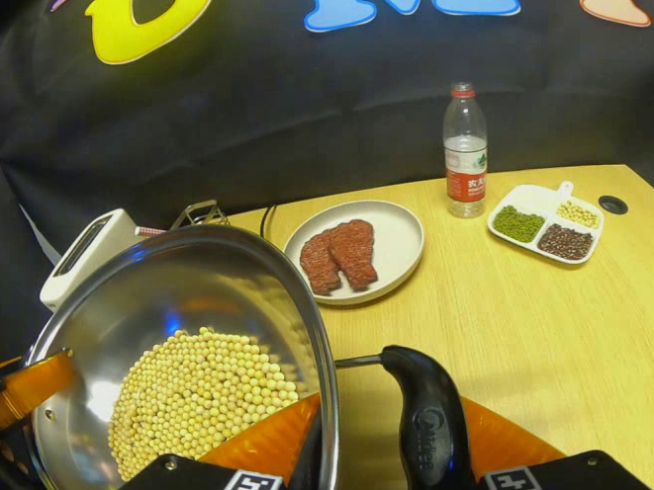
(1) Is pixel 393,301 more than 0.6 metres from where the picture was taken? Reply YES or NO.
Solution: NO
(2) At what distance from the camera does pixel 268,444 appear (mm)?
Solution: approximately 84 millimetres
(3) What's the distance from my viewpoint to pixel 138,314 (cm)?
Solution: approximately 22.1 centimetres
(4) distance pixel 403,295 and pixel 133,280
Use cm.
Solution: approximately 30.5 centimetres
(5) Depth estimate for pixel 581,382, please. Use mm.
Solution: approximately 208 millimetres
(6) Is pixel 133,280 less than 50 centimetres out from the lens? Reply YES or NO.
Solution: YES
